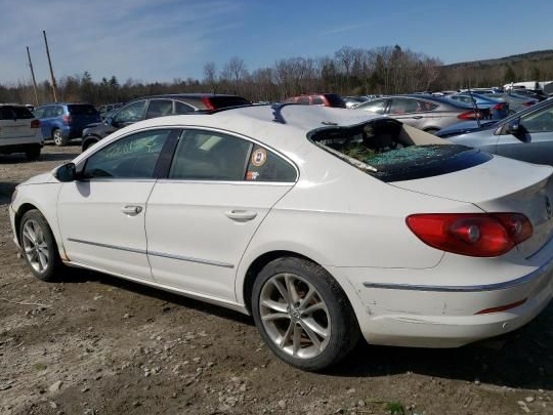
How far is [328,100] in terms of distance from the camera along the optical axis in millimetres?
17270

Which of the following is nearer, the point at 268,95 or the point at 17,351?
the point at 17,351

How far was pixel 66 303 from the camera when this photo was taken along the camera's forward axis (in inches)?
174

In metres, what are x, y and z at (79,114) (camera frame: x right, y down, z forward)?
(-7.29, -3.44, 19.64)

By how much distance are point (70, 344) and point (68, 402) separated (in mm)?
772

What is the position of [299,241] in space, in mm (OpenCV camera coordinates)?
(126, 185, 2899)

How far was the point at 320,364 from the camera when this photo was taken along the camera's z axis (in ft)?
9.85

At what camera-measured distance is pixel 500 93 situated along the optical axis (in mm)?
28351

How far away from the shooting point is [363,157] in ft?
10.8

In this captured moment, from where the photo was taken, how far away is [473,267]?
2552 mm

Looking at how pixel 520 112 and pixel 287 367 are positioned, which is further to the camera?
pixel 520 112

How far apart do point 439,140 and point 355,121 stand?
0.80 meters

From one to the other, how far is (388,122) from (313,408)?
206cm

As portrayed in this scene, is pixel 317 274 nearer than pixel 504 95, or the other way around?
pixel 317 274

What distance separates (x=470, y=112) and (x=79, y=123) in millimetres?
13918

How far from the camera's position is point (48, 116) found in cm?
2022

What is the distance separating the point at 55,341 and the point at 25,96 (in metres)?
75.5

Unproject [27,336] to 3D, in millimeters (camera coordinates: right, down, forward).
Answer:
(-1826, 945, 3860)

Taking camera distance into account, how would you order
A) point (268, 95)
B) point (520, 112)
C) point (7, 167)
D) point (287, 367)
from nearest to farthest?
point (287, 367) → point (520, 112) → point (7, 167) → point (268, 95)

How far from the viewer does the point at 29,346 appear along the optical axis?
370 centimetres

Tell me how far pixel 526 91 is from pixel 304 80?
145 feet

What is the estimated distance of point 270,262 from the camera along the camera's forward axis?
122 inches

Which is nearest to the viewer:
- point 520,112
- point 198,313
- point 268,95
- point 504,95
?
point 198,313
